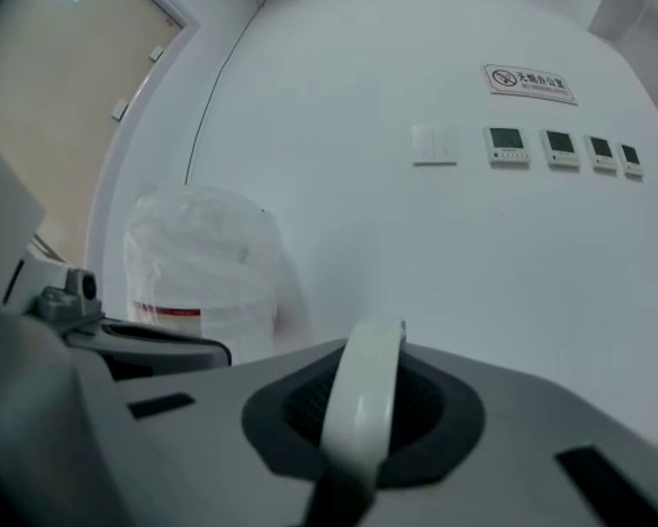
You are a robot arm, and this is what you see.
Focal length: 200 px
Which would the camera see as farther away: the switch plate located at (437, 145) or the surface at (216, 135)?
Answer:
the surface at (216, 135)
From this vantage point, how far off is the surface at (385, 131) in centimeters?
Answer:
35.4 centimetres
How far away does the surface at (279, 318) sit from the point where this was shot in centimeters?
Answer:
44.5 centimetres
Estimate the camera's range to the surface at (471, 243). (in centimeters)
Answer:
28.8 centimetres
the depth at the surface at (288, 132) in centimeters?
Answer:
46.0 centimetres
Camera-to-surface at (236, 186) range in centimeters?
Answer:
52.5 centimetres
